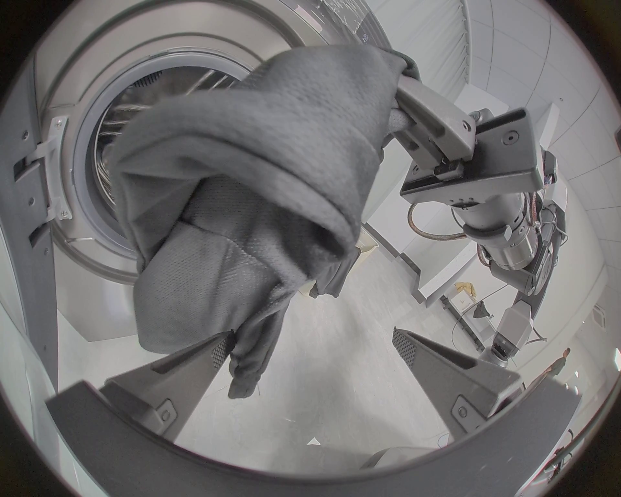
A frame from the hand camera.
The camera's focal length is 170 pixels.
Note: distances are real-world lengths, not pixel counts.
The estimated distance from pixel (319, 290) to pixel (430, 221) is 222.5 centimetres.
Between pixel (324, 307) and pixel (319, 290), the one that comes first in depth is pixel (319, 290).
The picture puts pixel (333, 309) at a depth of 84.8 centimetres.
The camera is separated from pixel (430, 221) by 204.0 centimetres.
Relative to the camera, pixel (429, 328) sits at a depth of 126.7 centimetres.
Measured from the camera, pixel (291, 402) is 40.9 centimetres away.
